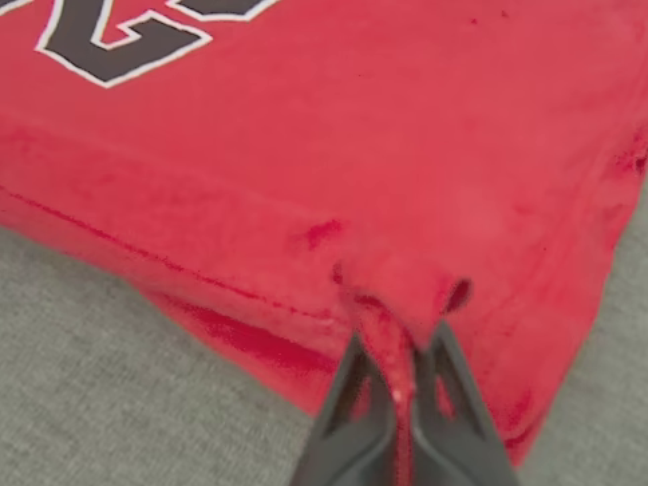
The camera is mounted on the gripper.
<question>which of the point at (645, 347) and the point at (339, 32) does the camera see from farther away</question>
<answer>point at (339, 32)</answer>
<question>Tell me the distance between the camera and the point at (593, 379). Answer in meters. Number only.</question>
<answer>0.167</answer>
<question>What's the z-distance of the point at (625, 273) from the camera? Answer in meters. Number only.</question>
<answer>0.187</answer>
